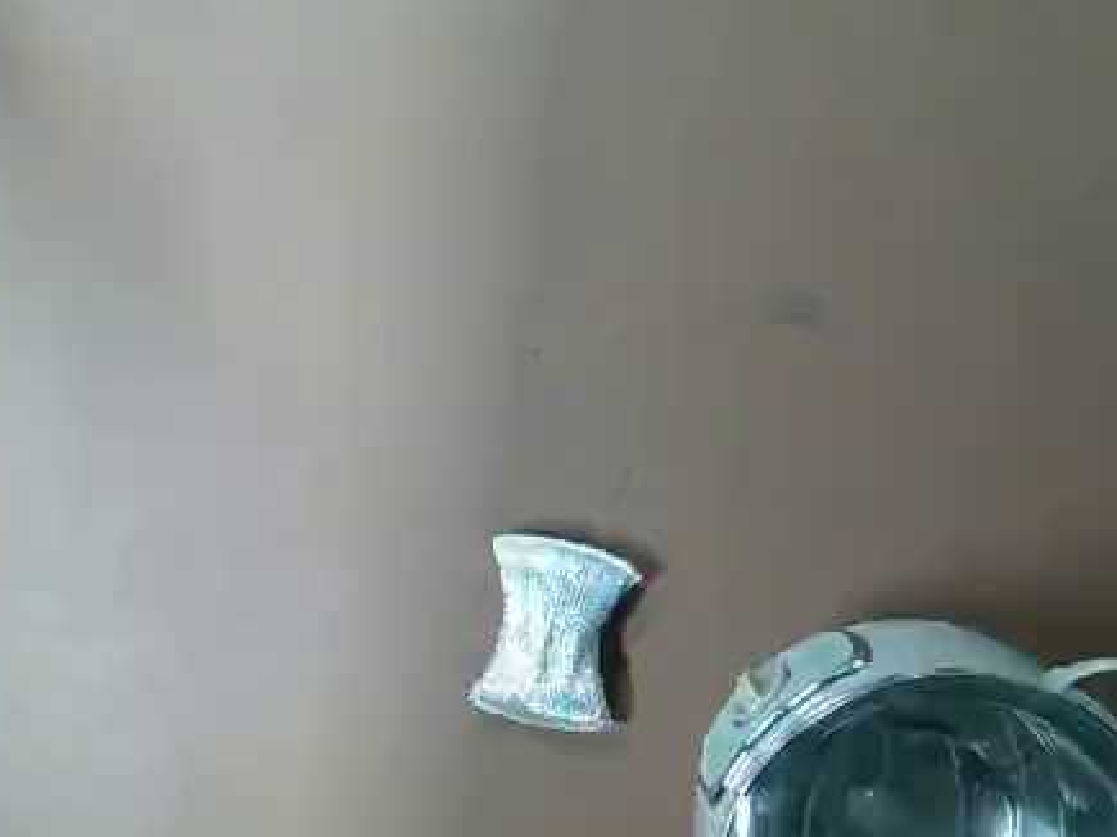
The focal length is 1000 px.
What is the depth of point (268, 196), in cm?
61.8
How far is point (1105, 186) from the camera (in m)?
0.592
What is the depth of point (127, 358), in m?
0.632
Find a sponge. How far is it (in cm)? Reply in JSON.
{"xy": [550, 632], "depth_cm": 62.3}
